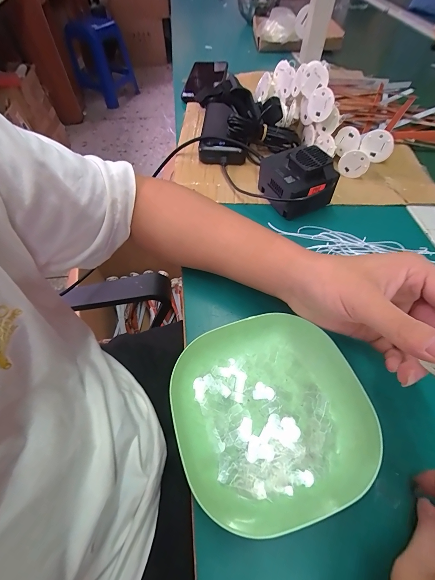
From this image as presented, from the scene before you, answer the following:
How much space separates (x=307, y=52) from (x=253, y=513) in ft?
3.00

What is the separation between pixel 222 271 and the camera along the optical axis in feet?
0.88

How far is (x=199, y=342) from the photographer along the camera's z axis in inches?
9.26

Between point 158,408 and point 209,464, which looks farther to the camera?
point 158,408

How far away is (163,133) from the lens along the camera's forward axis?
2023 mm

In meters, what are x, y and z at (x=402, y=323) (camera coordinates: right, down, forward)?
(0.106, 0.019, 0.156)

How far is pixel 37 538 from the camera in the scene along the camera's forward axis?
233mm

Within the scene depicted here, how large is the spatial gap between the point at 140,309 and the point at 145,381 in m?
0.70

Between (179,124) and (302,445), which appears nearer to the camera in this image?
(302,445)

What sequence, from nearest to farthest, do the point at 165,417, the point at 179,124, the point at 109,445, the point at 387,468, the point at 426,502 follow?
1. the point at 426,502
2. the point at 387,468
3. the point at 109,445
4. the point at 165,417
5. the point at 179,124

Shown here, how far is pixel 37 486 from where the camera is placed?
0.25m

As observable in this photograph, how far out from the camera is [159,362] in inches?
17.71

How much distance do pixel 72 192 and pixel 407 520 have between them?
1.172 feet

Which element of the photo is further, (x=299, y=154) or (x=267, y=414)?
(x=299, y=154)

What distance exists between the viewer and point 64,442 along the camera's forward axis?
0.29 meters

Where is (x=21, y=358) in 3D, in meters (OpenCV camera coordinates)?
(-0.178, 0.062, 0.248)

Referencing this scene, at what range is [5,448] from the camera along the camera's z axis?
22.7cm

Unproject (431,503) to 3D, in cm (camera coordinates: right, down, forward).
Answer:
(14.1, 14.0, 17.8)

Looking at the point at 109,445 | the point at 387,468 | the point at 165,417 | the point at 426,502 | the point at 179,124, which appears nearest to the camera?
the point at 426,502

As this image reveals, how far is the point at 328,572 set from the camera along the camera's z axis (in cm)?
17.3

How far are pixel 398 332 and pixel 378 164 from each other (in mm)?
371

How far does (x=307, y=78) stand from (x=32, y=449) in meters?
0.56

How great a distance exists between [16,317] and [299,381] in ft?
0.83
